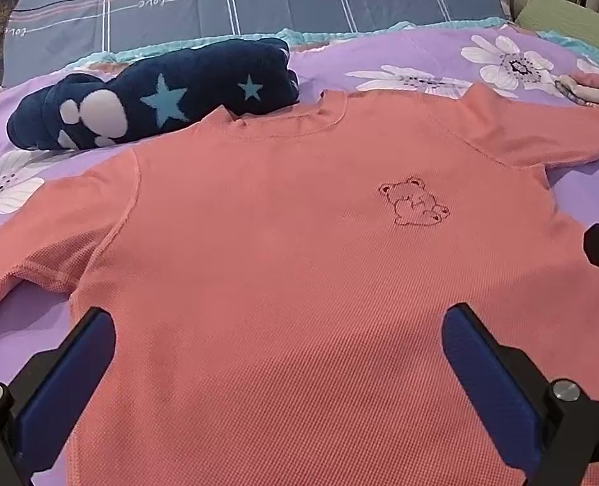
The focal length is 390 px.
From this vantage point, how far off is point (367, 124)?
1: 64.3 centimetres
2: 12.0 centimetres
3: 21.1 centimetres
4: 36.8 centimetres
4
From this vantage point, how far off is point (359, 313)?
1: 40.2 centimetres
2: 22.2 centimetres
2
From this vantage point, how far off is point (173, 255)?
1: 6.9 centimetres
2: 25.5 centimetres
3: 13.3 centimetres
2
